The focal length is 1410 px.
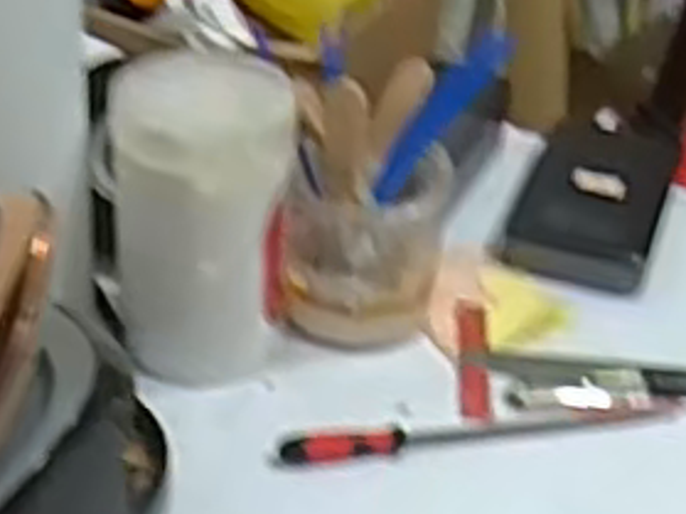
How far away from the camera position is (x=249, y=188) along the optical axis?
64.2 centimetres

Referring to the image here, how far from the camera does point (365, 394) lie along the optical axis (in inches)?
27.44

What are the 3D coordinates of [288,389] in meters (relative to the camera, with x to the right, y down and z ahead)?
(-0.027, 0.066, 0.694)

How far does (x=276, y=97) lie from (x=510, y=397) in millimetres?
193

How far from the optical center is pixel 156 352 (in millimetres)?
681

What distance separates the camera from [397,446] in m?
0.665

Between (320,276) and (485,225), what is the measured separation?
0.499 feet

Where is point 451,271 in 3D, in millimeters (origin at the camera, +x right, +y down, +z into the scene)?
(58, 9, 784)

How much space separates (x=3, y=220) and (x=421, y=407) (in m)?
0.245

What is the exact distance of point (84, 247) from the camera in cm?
70.2

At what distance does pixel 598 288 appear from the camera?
77.0cm

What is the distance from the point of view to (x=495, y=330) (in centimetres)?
75.4

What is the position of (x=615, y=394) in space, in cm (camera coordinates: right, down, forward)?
(13.4, 6.9, 71.2)

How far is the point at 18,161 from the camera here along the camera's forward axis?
615 mm

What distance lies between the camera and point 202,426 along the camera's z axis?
66.2 cm

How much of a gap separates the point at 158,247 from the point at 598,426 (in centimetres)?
22.9
